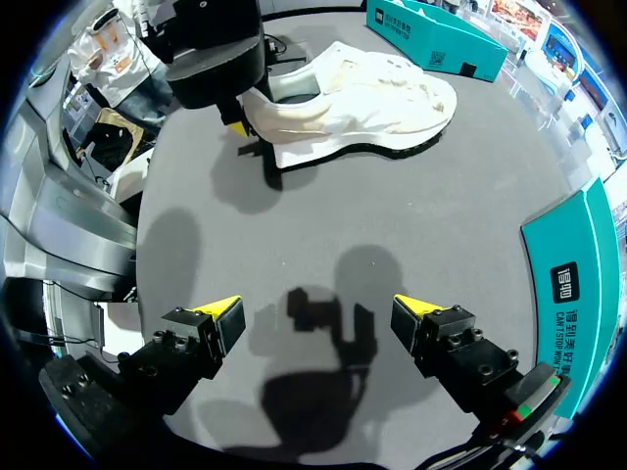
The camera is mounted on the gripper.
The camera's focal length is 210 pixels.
- Measure pixel [381, 258] to pixel [240, 331], straight line. (Unit: cm) Roughly is fine. Say it as you would aloud.
- seventeen centimetres
- Measure pixel [336, 356] to pixel [339, 253], straight line. (Unit: cm) Roughly is fine. Say it as you would aloud.
- twelve centimetres
- Measure pixel [368, 116] to pixel [356, 102], straight line. (Unit: cm) Roughly is fine. Say it as you would aloud.
- two centimetres
- What's the distance to pixel [356, 102] from the camera position in cm? Roughly is fine. Say it as you would aloud.
- twenty-one centimetres
- Estimate how far from the lens pixel [339, 253] is. (Unit: cm) Roughly is fine. Say it as you would aloud.
- twenty-three centimetres
- What's the range from the camera to pixel [381, 258] in cm? Roughly is fine. Say it as you would aloud.
- twenty-two centimetres
- Tell me which of pixel [240, 331] and pixel [336, 356] sits nearer to the lens.
- pixel [240, 331]
